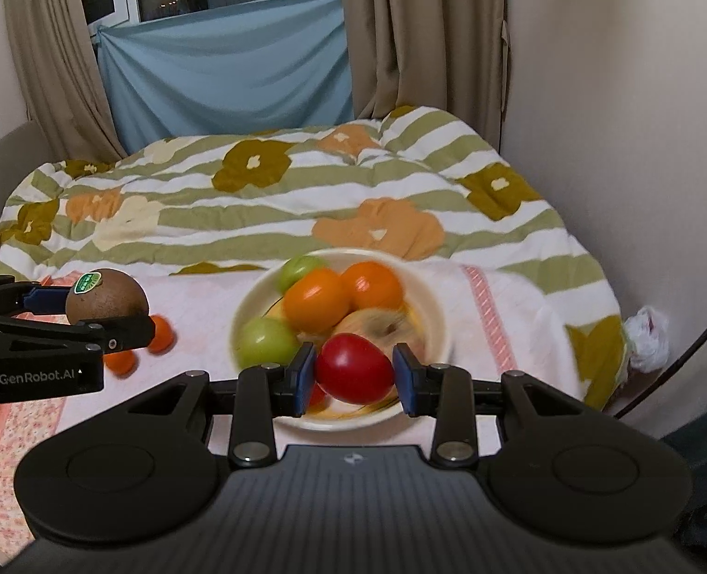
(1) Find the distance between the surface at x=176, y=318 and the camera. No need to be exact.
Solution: 14in
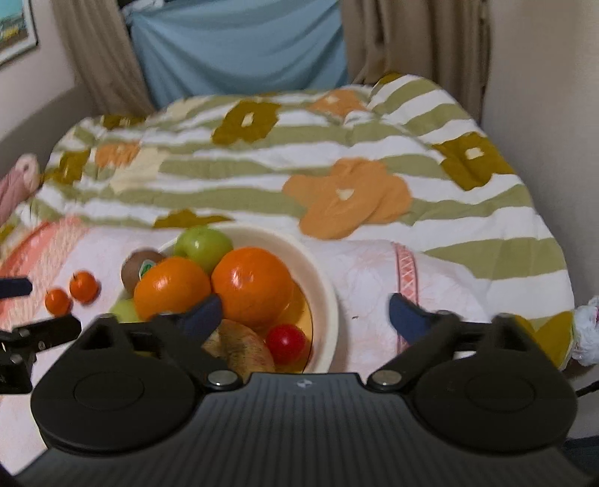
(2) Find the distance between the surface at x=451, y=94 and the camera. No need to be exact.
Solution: 41in
